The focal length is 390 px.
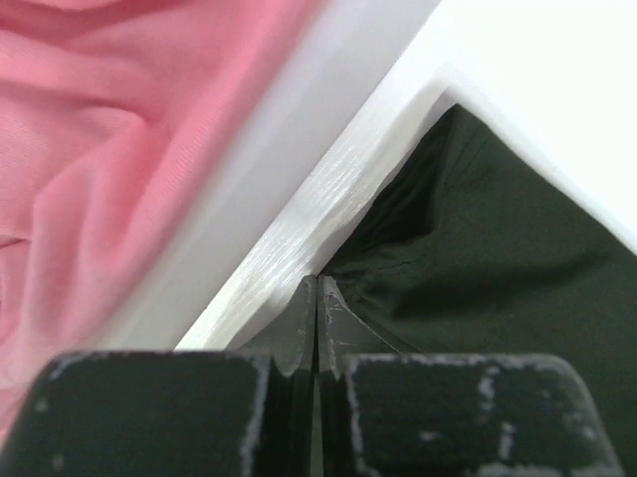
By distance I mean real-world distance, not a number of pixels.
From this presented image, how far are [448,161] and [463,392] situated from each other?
14.1cm

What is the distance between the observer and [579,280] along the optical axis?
171 mm

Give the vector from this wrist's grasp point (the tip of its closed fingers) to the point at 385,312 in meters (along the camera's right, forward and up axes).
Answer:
(0.034, 0.025, -0.015)

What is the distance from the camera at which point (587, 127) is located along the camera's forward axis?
0.164m

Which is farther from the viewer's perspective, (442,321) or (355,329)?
(442,321)

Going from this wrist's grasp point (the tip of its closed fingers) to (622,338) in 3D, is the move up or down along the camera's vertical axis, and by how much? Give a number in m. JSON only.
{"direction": "down", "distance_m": 0.029}

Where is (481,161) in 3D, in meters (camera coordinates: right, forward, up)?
(0.069, 0.158, 0.034)

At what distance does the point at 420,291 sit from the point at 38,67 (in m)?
0.152

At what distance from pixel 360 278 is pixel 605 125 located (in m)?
0.128

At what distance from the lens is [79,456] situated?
2.7 centimetres

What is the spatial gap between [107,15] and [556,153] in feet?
0.574

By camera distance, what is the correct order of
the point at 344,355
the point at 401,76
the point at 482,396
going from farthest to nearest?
the point at 401,76 → the point at 344,355 → the point at 482,396

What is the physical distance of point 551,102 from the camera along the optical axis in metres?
0.161

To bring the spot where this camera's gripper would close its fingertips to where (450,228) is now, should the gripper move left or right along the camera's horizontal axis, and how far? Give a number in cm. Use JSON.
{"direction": "right", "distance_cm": 5.9}

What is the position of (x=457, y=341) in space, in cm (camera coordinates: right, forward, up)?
(6.7, 17.8, -4.7)

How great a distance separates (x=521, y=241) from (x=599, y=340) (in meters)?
0.070

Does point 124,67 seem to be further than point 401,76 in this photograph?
No

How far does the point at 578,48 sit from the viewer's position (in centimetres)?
15.5

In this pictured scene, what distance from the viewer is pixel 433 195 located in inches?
6.28

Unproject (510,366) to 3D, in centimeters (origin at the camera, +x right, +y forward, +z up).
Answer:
(1.6, 3.1, -1.0)

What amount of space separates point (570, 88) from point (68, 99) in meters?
0.185

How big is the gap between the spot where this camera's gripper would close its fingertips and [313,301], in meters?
0.033

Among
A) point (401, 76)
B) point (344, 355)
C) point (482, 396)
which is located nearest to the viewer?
point (482, 396)

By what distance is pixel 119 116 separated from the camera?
0.094 metres

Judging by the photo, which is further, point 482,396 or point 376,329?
point 376,329

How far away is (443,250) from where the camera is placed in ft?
0.539

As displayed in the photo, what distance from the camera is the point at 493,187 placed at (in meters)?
0.160
